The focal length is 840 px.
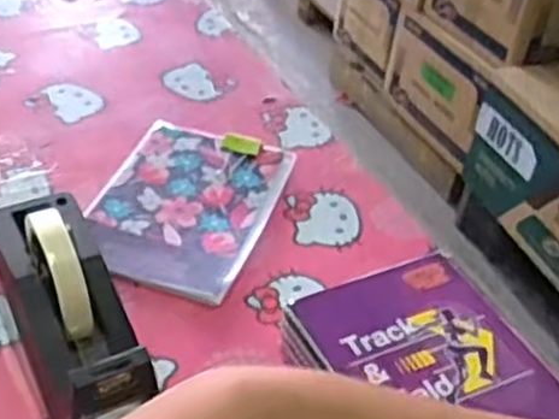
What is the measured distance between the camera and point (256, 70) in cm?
101.0

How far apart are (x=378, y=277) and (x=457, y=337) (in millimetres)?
80

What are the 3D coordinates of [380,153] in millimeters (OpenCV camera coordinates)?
(284, -159, 2395)

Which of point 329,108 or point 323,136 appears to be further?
point 329,108

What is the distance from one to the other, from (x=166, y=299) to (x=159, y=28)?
476 millimetres

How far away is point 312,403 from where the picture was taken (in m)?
0.281

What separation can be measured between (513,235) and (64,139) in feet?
4.171

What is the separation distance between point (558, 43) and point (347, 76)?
0.739m

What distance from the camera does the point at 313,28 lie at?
9.488ft

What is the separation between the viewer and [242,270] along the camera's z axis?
74.5cm

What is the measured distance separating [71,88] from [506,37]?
1.171 meters

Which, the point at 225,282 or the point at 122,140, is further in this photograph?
the point at 122,140

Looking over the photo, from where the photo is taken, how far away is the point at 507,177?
6.186 ft

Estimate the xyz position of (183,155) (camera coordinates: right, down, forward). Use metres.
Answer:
(-0.099, -0.055, 0.857)

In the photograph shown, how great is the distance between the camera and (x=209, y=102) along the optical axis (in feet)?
3.134

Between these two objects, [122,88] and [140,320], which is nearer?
[140,320]

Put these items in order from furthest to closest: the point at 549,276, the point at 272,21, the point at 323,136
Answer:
the point at 272,21 → the point at 549,276 → the point at 323,136

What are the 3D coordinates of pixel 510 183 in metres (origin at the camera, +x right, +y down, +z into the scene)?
(0.508, -0.057, 1.881)

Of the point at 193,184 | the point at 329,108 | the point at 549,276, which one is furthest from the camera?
the point at 329,108

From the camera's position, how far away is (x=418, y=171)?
224.5 centimetres

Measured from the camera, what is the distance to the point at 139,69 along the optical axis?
3.297 ft

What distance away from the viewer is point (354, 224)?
817 mm

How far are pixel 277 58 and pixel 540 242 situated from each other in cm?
118.0
